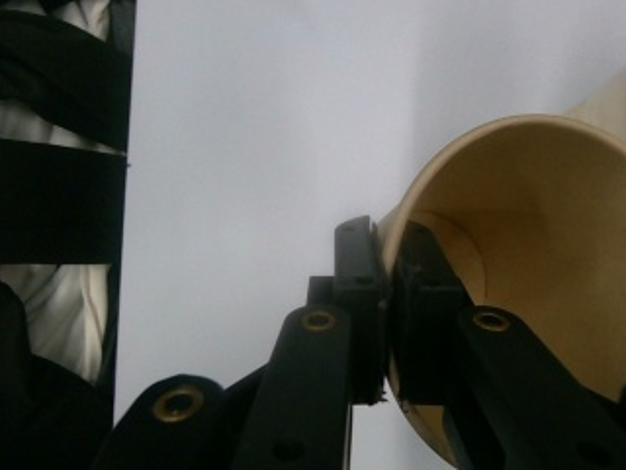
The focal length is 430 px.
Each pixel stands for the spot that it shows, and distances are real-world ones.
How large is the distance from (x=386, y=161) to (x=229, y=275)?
136 mm

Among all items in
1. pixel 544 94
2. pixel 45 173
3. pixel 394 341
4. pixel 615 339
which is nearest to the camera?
pixel 394 341

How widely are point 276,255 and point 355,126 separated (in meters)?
0.108

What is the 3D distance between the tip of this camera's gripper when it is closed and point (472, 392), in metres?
0.049

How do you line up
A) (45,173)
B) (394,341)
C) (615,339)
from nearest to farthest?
(394,341), (615,339), (45,173)

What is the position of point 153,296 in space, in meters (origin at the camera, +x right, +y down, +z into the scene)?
(-0.108, 0.042, 0.295)

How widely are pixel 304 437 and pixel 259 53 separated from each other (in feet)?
0.988

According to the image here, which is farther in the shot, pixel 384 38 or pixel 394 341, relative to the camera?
pixel 384 38

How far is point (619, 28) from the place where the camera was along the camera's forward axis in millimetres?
312

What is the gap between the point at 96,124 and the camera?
12.23 inches

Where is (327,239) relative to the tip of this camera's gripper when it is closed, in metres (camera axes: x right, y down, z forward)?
(-0.005, -0.003, 0.187)

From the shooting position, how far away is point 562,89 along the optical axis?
308mm

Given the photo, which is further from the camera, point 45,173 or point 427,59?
point 427,59

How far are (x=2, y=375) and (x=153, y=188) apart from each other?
0.157 meters

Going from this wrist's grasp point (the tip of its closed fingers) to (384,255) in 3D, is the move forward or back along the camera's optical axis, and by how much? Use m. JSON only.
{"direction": "back", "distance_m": 0.021}

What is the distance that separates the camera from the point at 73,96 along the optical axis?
304 millimetres

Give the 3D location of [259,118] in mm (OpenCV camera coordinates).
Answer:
(-38, -82, 303)

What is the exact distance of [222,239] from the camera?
0.298 metres

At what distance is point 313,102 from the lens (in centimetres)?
30.5

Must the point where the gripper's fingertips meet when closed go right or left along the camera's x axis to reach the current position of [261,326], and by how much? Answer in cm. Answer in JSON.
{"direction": "left", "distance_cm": 5.1}

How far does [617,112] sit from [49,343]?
1.249ft

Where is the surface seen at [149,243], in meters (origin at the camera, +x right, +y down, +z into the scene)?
(-0.111, 0.006, 0.297)

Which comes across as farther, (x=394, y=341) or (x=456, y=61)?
(x=456, y=61)

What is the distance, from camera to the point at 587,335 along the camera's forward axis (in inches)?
4.90

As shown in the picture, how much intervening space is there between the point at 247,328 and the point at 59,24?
249 mm

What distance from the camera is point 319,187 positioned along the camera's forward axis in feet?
0.987

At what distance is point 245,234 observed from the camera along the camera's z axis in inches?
11.74
